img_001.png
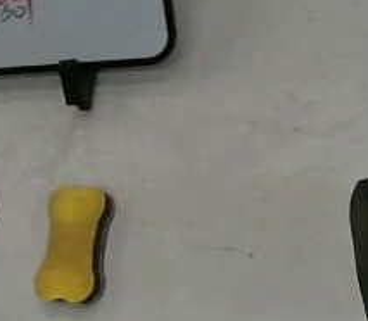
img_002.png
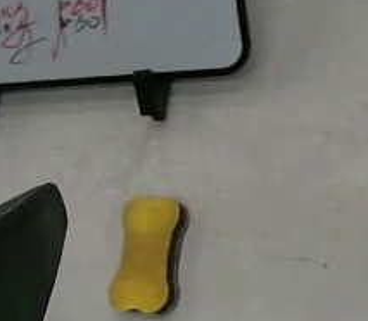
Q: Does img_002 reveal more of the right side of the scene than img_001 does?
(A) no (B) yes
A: A
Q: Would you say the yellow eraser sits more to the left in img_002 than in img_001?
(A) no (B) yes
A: A
